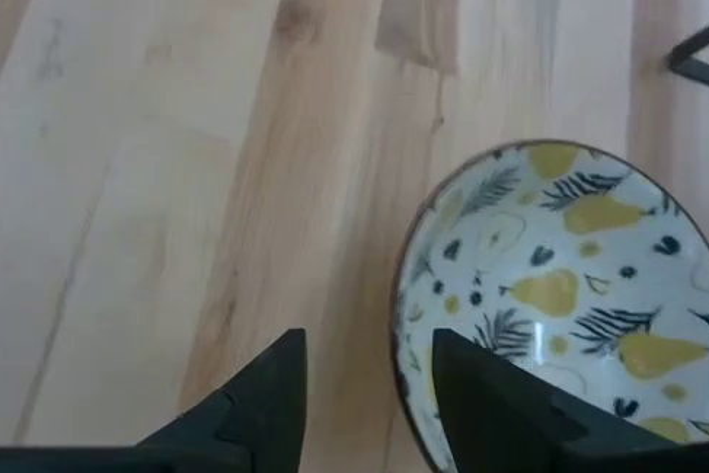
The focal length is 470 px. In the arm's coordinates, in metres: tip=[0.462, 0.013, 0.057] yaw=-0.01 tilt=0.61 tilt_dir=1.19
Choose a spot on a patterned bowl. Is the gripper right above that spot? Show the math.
Patterned bowl: at (561, 265)
Spot straight below the gripper: (310, 349)
Gap right in the picture ≈ 0.093 m
Gap up in the picture ≈ 0.031 m
Picture right, in the arm's axes = (cos(yaw), sin(yaw)) = (cos(-0.01), sin(-0.01)) = (1.000, -0.010)
Picture up, in the arm's axes = (-sin(yaw), cos(yaw)) = (0.010, 1.000)
Move = gap right * picture right + gap up * picture up = 0.093 * (1.000, -0.010) + 0.031 * (0.010, 1.000) = (0.093, 0.030) m
Target = tip + move = (0.462, 0.013) + (0.093, 0.030) = (0.555, 0.043) m
Distance to move = sqrt(0.093^2 + 0.030^2) = 0.098 m
Lined up (within 0.02 m)? 0.098 >= 0.02, so no
